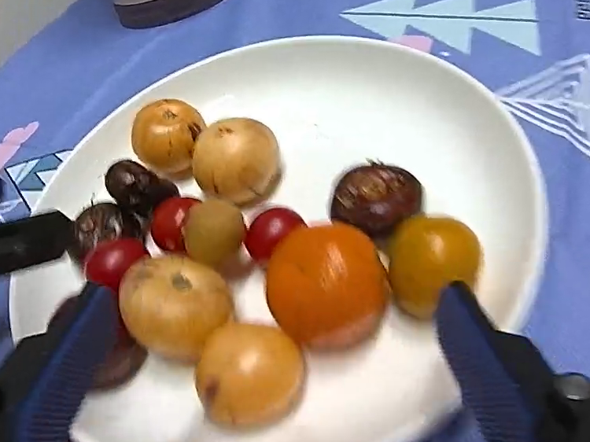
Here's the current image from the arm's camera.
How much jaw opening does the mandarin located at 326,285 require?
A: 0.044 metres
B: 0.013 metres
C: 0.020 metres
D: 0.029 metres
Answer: A
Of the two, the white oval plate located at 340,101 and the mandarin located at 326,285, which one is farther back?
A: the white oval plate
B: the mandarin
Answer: A
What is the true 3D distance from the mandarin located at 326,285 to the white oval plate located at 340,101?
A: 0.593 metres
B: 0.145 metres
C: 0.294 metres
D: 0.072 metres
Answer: B
